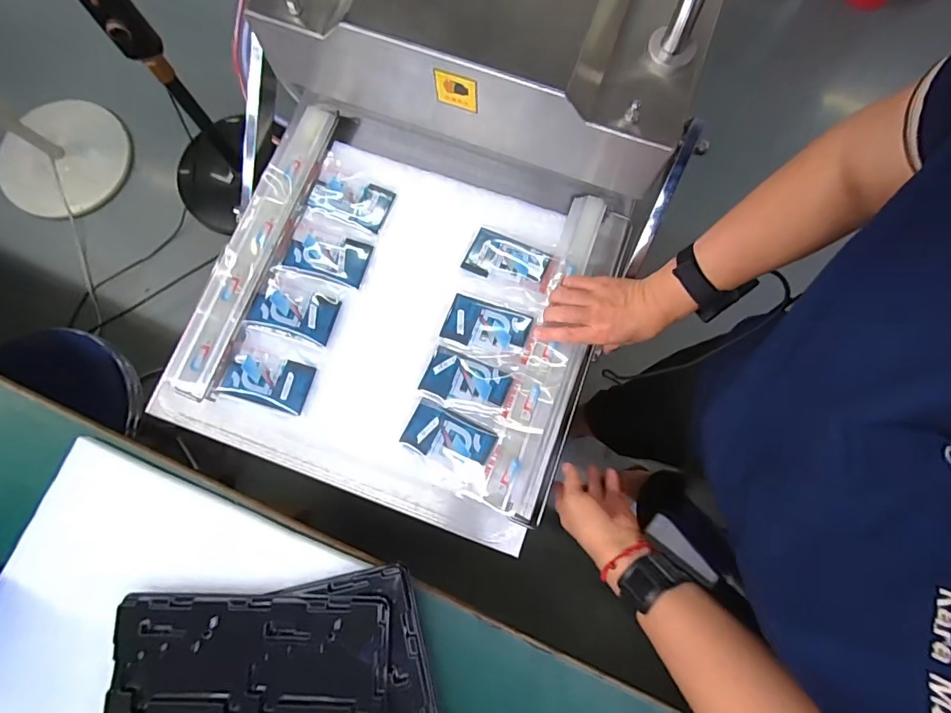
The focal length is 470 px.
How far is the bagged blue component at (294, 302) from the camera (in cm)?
59.5
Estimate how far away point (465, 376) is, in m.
0.58
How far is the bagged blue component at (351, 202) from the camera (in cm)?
63.2
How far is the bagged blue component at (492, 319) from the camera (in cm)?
58.8
